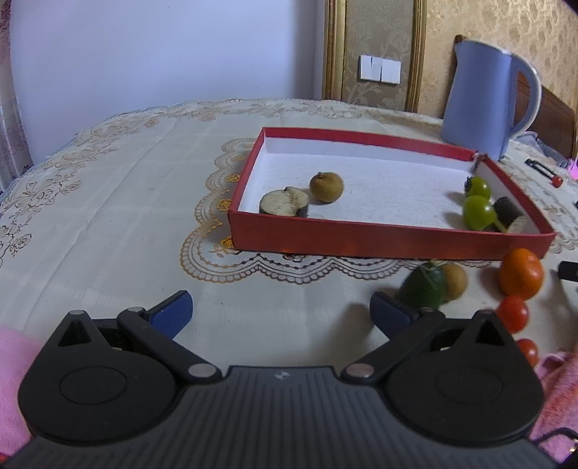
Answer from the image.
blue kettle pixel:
(481, 97)
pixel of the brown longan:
(326, 187)
